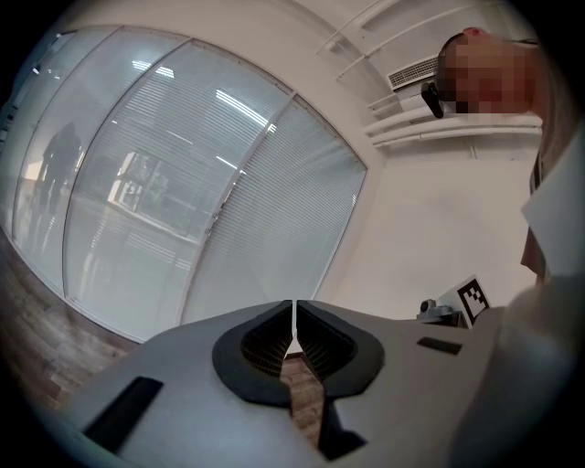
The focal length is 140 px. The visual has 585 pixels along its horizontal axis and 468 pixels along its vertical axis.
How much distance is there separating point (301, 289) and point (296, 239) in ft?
1.595

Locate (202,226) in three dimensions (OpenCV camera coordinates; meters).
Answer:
(-0.569, -0.046, 0.781)

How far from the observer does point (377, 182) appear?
156.6cm

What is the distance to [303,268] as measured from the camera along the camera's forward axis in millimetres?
1217

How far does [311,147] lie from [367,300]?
4.894 ft

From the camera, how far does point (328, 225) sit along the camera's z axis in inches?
50.44

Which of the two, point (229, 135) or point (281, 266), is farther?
point (281, 266)

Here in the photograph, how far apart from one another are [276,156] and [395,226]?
4.345 feet

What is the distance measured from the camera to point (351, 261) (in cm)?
148.0

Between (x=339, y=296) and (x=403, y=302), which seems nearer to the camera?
(x=403, y=302)

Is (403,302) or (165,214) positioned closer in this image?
(165,214)

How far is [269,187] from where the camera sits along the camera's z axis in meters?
0.968

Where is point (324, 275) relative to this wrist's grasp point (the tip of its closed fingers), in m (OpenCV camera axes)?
(0.317, 0.376, 1.245)

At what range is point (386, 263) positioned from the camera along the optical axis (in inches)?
46.48

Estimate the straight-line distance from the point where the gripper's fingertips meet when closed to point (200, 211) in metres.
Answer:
0.898

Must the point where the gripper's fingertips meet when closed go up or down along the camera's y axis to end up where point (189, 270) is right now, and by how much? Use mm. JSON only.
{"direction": "down", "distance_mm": 186}

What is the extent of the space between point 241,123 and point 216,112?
195 mm

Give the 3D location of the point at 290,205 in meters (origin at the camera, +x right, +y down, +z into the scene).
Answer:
(-0.022, -0.222, 1.067)

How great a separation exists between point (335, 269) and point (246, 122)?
4.975 ft

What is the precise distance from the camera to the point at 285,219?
106.7 cm

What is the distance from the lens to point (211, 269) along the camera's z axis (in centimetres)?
84.9

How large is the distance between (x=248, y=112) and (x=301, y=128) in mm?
447

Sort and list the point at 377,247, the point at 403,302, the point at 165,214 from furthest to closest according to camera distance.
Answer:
the point at 377,247
the point at 403,302
the point at 165,214

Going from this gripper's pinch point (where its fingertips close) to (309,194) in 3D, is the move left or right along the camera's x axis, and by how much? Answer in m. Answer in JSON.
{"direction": "right", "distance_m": 0.130}

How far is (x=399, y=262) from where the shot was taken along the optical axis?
1.082m

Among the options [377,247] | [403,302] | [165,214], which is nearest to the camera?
[165,214]

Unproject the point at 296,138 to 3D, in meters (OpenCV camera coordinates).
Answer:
(0.030, -0.773, 0.996)
